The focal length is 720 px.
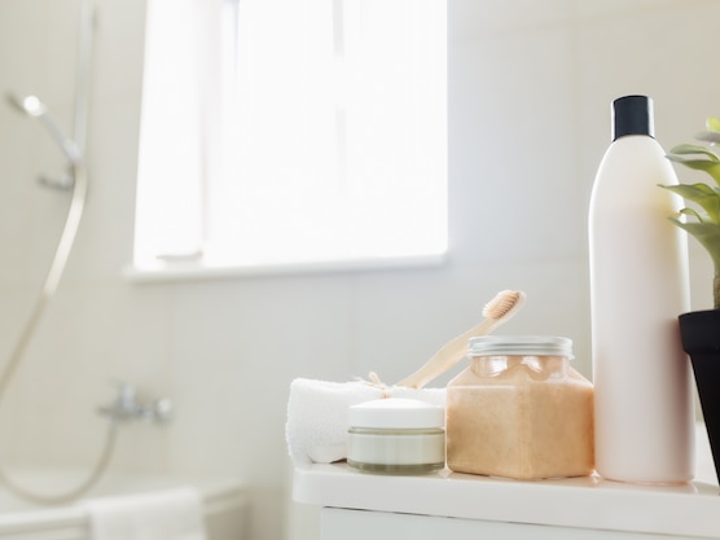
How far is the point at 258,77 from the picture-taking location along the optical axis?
1.68 metres

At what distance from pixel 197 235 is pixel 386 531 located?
1297mm

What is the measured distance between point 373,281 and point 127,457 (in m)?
0.69

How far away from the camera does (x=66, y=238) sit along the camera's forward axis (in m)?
1.65

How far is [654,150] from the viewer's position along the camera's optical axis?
1.68ft

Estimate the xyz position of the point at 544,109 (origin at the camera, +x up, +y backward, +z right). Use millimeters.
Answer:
(292, -1321, 335)

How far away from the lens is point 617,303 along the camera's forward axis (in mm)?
491

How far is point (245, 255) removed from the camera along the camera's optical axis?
1.64m

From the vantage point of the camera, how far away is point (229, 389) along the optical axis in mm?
1505

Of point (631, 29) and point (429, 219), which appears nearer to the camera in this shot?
point (631, 29)

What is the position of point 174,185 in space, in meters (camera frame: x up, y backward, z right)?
(0.20, -1.71, -0.44)

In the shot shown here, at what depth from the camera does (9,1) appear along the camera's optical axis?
1943 mm

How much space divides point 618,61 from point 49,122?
1.22 m

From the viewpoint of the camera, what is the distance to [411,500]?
0.46 meters

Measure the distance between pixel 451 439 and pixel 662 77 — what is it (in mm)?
956

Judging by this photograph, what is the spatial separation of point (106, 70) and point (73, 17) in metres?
0.20

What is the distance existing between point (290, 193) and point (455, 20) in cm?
51

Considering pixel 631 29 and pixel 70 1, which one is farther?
pixel 70 1

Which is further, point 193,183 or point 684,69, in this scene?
point 193,183

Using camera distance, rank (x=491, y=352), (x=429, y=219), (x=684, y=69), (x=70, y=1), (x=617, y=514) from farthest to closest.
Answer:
(x=70, y=1), (x=429, y=219), (x=684, y=69), (x=491, y=352), (x=617, y=514)

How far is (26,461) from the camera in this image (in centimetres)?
169

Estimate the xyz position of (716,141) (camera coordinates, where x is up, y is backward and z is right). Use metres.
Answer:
(0.08, -0.47, 0.23)

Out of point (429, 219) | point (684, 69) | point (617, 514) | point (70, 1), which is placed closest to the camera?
point (617, 514)
